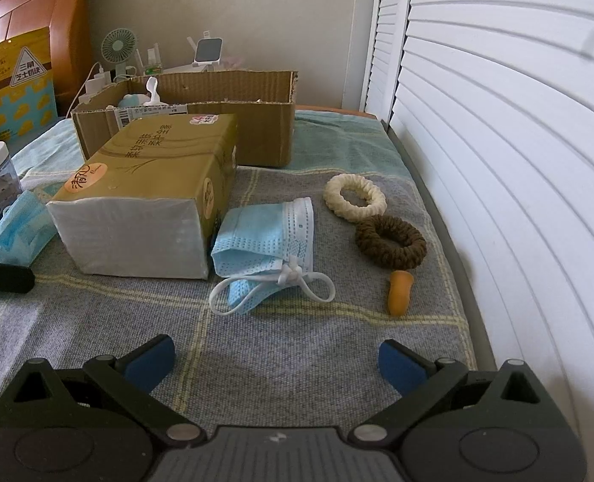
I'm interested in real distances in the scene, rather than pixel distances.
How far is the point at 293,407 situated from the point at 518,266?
0.484 ft

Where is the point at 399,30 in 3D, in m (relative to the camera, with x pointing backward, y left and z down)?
(-0.379, -0.156, -0.317)

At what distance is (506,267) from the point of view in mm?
166

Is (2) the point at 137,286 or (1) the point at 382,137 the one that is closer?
(2) the point at 137,286

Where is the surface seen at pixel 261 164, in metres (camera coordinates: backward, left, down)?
(-0.288, 0.032, -0.072)

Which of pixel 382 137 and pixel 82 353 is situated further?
pixel 382 137

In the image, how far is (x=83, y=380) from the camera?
6.8cm

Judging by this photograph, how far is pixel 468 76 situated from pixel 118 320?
0.313 meters

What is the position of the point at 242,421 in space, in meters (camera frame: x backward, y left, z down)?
(-0.119, 0.023, 0.077)

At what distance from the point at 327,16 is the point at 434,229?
2.753ft

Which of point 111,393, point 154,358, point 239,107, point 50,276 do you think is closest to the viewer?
point 111,393

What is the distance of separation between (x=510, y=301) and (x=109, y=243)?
0.778 feet

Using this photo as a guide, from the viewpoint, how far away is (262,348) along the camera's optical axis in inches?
5.84

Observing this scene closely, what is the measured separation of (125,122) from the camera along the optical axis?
0.253 meters

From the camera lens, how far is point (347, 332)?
15.7 centimetres

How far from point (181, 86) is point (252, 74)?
0.094 m

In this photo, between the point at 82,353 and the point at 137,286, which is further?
the point at 137,286

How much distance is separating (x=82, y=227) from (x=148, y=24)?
3.239 ft

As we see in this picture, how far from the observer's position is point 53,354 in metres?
0.128

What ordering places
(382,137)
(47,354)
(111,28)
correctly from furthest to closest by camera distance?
(111,28) → (382,137) → (47,354)

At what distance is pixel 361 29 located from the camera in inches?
30.12

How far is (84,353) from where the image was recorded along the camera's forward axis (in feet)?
0.437

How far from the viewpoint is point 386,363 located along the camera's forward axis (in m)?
0.122
